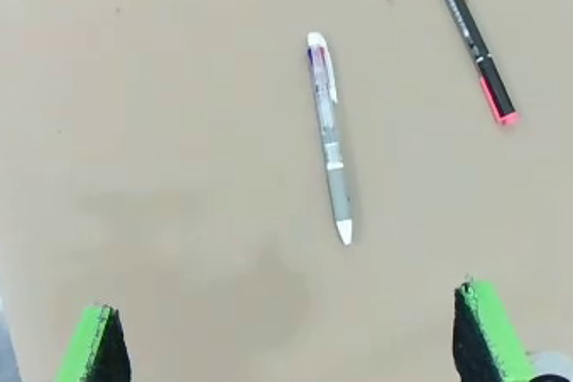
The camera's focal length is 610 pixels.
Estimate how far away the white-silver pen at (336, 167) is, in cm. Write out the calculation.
Actual size ≈ 14.1 cm
Edges: (316, 33), (348, 244)
Size in the image = sqrt((348 - 316)^2 + (244 - 33)^2) = 213 px
Depth = focal length * actual size / size in the image = 610 * 14.1 / 213 = 40.4 cm
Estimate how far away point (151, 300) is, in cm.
40.4
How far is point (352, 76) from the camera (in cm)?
41.1
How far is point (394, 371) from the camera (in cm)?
38.8
